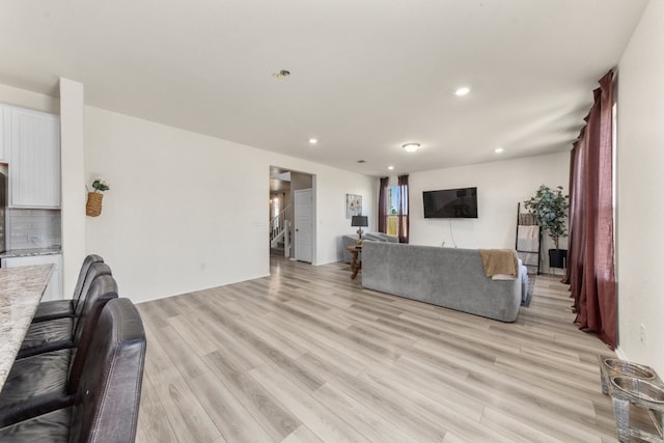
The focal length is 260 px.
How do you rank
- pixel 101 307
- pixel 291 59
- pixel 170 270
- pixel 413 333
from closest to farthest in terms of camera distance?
1. pixel 101 307
2. pixel 291 59
3. pixel 413 333
4. pixel 170 270

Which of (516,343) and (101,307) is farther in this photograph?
(516,343)

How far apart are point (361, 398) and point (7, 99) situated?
180 inches

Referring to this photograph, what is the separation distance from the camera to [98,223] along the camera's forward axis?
329 cm

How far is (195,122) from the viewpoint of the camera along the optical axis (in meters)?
3.74

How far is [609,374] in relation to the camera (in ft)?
5.12

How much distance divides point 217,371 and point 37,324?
3.84 ft

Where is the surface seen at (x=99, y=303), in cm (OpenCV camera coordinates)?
(-96, 34, 107)

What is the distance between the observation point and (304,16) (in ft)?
5.96

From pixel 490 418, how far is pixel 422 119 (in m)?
3.36

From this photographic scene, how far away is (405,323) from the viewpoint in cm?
297

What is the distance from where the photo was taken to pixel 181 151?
13.1ft

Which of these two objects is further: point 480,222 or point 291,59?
point 480,222

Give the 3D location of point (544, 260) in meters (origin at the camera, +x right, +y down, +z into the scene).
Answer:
(4.66, 0.87, 5.68)

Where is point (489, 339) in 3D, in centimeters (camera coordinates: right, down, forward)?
(156, 117, 256)

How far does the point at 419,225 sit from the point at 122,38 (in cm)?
710

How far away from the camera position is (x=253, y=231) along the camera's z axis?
4988mm

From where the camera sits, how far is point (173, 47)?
2.12 metres

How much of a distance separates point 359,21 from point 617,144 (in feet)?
8.36

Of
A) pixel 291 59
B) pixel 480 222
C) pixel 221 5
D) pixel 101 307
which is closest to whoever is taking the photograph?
pixel 101 307

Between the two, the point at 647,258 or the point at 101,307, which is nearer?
the point at 101,307

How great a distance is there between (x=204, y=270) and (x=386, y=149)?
403cm

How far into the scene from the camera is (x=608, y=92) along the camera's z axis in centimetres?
246
